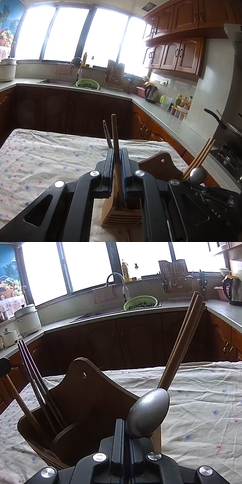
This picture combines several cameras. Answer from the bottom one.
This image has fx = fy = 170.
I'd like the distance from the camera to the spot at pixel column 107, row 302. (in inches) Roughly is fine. Around 69 in.
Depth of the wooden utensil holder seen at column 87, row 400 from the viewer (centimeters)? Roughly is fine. Somewhere near 16 cm.
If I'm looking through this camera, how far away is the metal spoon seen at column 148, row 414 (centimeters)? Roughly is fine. The depth is 9 cm.
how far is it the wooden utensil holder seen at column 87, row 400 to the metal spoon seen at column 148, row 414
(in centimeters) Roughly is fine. They're about 9 cm apart.
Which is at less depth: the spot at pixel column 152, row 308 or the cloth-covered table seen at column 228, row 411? The cloth-covered table seen at column 228, row 411 is nearer the lens.
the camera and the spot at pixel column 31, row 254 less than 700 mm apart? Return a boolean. False
